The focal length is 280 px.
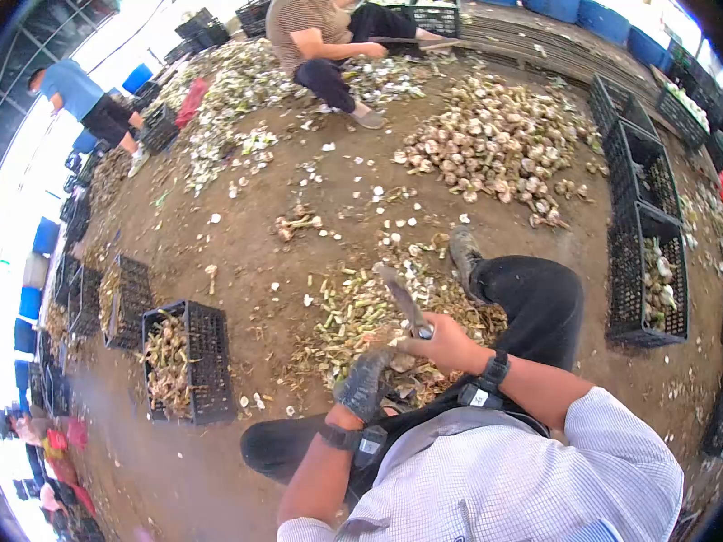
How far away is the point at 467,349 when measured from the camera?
37.4cm

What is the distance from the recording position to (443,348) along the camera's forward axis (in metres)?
0.390

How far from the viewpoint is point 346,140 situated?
108.6cm

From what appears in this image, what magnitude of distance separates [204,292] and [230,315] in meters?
0.217

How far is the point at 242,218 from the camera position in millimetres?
1093

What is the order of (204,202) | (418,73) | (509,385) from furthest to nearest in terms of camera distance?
(204,202) > (418,73) > (509,385)

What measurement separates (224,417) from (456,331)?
2.937ft

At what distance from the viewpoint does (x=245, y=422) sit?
0.804 meters

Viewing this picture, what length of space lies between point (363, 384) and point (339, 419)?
6.4 centimetres

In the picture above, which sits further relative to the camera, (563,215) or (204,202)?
(204,202)

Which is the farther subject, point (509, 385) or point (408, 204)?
point (408, 204)

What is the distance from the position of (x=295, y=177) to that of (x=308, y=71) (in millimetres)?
450

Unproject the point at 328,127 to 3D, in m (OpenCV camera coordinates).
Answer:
(-0.147, -0.650, 1.130)

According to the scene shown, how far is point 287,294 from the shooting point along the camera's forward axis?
937mm

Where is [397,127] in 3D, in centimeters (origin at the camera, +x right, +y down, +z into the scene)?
(15.5, -60.3, 105.2)

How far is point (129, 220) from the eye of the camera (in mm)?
1332

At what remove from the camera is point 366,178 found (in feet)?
3.321

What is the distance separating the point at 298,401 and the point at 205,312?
1.441 feet

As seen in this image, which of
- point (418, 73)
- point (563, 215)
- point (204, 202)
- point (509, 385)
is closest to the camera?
point (509, 385)

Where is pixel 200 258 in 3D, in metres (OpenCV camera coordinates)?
(-0.712, -0.061, 1.079)

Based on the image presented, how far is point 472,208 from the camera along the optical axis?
2.998 ft

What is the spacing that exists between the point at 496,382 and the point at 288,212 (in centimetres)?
94.2

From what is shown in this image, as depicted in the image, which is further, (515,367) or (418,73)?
(418,73)
